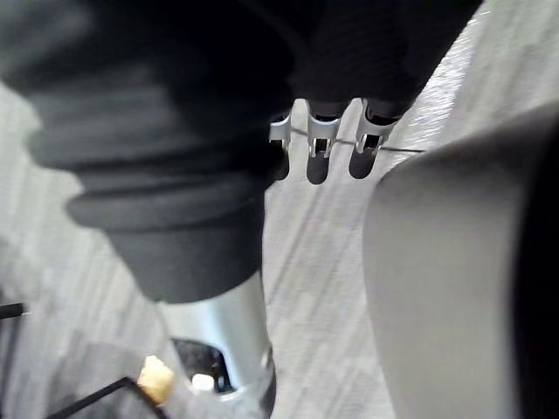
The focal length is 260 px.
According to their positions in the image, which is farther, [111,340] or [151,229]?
[111,340]

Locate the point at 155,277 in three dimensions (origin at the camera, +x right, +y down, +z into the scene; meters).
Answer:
(-0.030, 0.015, 0.068)

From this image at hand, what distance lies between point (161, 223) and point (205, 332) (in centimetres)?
3.4

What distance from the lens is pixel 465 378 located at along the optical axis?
0.347 feet

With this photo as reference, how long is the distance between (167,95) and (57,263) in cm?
112.1

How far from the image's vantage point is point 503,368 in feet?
0.313

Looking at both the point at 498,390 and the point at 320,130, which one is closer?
the point at 498,390

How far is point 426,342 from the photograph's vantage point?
12.6cm

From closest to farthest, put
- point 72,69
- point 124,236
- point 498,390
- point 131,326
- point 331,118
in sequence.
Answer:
point 72,69 → point 124,236 → point 498,390 → point 331,118 → point 131,326

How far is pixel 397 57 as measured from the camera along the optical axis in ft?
0.215

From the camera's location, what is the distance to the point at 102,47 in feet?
0.135

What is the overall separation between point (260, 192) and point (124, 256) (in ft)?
0.128

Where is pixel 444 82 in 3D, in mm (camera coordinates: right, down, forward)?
(334, -268, 513)

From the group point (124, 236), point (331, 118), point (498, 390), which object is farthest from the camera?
point (331, 118)

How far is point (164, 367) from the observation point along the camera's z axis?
30.29 inches

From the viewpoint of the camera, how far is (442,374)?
11.6 centimetres

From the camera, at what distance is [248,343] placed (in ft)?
0.273

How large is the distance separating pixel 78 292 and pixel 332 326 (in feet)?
2.693

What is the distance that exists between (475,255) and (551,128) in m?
0.065

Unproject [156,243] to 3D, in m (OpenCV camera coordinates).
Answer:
(-0.028, 0.006, 0.064)

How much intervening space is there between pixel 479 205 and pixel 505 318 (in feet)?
0.147

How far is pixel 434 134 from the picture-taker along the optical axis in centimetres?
52.2

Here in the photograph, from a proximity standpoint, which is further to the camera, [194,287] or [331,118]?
[331,118]
